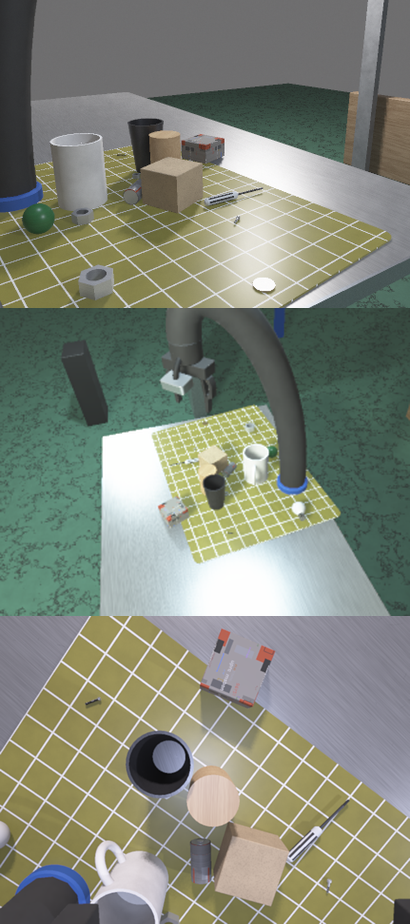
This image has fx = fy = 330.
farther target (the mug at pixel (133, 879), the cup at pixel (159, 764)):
the cup
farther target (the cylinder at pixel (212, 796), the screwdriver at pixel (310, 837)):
the screwdriver
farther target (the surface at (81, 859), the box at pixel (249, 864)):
the surface at (81, 859)
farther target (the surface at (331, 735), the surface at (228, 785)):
the surface at (331, 735)
